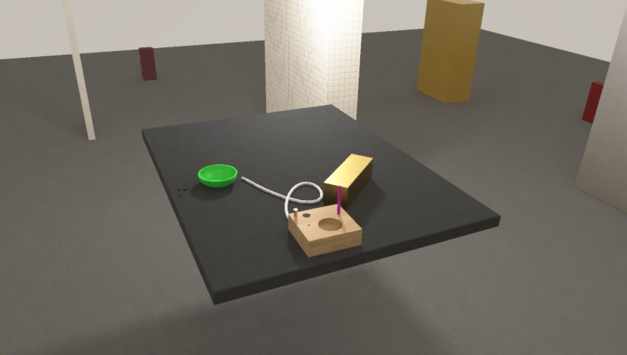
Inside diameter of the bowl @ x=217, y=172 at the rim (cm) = 8.8 cm
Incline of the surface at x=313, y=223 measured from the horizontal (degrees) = 0 deg
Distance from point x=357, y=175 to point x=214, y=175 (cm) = 36.2 cm
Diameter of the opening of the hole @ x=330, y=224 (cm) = 4.9 cm
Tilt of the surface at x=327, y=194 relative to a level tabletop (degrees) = 90 deg
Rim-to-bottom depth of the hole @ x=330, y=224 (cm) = 1.4 cm
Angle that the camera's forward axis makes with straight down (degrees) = 63 deg
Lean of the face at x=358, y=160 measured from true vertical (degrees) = 90 deg
